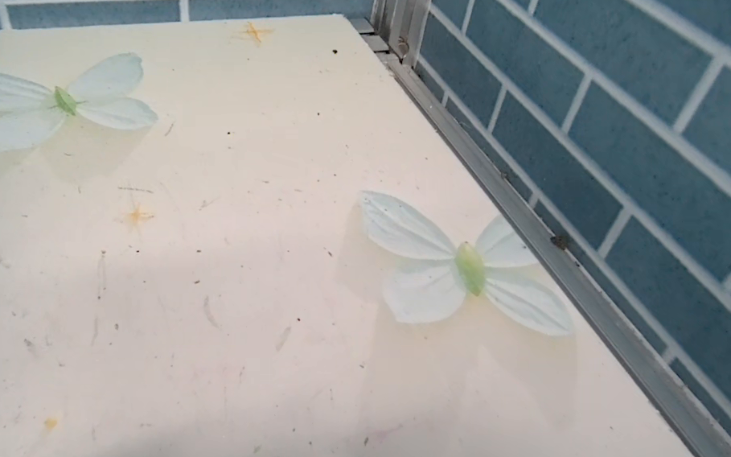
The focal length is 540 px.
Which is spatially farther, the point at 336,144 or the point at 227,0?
the point at 227,0

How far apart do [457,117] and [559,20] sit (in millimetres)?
125

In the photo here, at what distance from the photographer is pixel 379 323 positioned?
0.23m

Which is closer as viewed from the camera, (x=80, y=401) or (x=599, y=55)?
(x=80, y=401)

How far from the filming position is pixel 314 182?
29.3 cm

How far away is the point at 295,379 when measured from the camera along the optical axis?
206 millimetres

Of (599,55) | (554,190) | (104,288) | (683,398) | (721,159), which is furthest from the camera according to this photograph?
(554,190)

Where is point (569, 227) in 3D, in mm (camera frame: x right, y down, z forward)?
(129, 1, 365)

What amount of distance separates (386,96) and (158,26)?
0.562ft

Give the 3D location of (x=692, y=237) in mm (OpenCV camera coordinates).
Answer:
(161, 5, 289)

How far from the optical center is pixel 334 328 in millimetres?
227

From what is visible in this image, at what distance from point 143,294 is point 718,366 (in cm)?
27.9

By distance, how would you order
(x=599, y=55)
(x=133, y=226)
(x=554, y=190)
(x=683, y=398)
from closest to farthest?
(x=133, y=226) → (x=683, y=398) → (x=599, y=55) → (x=554, y=190)

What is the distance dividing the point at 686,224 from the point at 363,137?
0.17 metres

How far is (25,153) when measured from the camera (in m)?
0.27

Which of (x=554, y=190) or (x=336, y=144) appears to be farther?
(x=554, y=190)

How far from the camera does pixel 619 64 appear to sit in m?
0.31

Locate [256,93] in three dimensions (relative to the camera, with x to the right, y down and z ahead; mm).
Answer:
(-70, -78, 344)

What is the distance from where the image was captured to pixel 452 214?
0.29m

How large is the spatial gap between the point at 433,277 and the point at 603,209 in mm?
137

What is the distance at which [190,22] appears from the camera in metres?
0.40

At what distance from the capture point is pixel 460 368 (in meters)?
0.23

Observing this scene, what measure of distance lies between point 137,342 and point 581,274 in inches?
10.37
